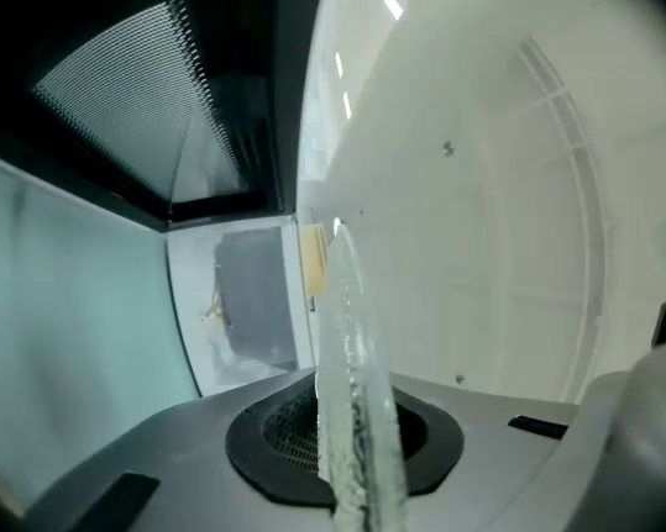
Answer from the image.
| range to pixel (292, 143) | 140 millimetres |
| Euclidean pixel (199, 138)–pixel (181, 238) | 218 millimetres |
| farther item, pixel (199, 138) vs pixel (171, 209) | pixel (171, 209) |
| farther object (pixel (181, 238) | pixel (248, 130)) | pixel (181, 238) |
| depth order pixel (293, 283) vs pixel (185, 167) - farther | pixel (293, 283) |
| pixel (292, 143) to pixel (293, 283) straight line | 214 millimetres |
| line length pixel (248, 130) to pixel (171, 209) | 183 millimetres |
